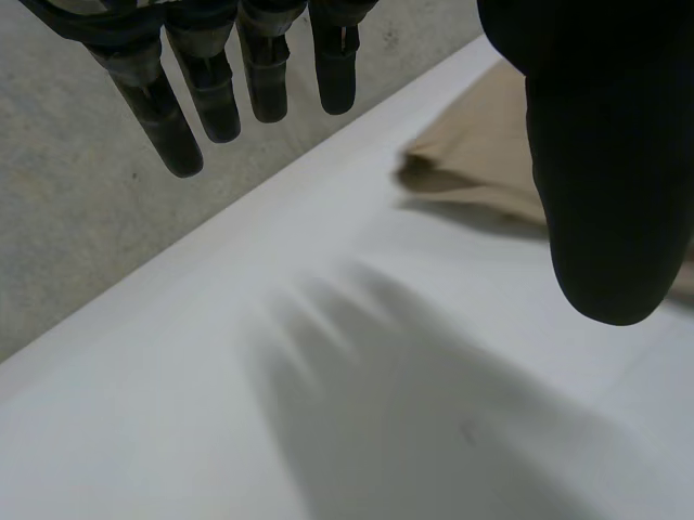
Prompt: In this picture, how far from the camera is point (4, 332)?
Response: The distance between the lens and point (4, 332) is 529 millimeters.

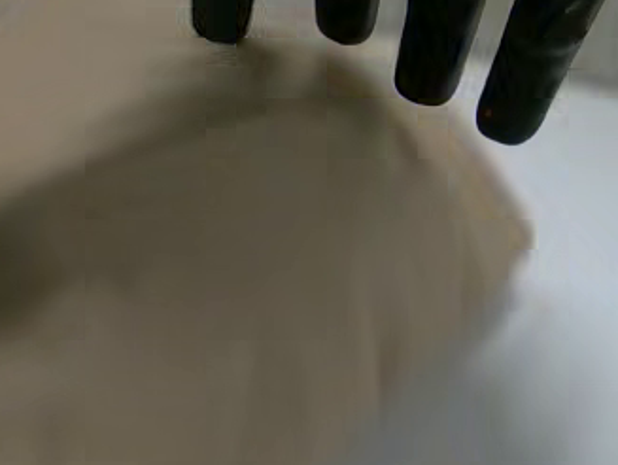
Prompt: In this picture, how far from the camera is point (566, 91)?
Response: The distance between the lens and point (566, 91) is 530 millimeters.

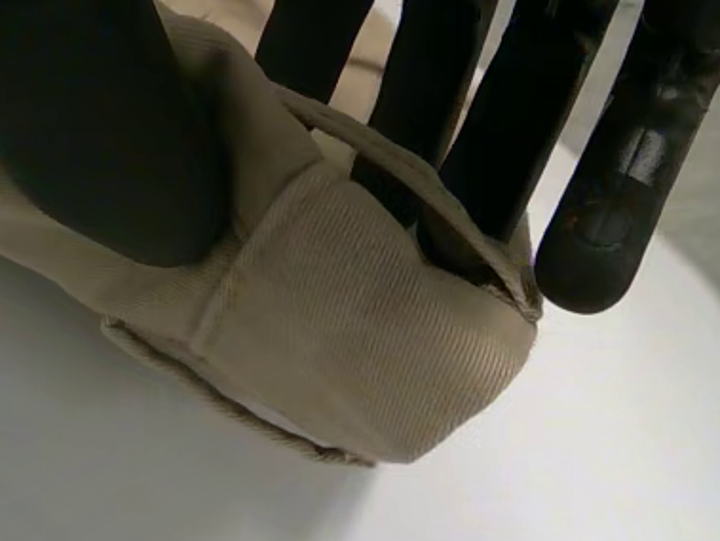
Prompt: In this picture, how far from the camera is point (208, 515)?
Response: The distance between the lens and point (208, 515) is 165 millimeters.

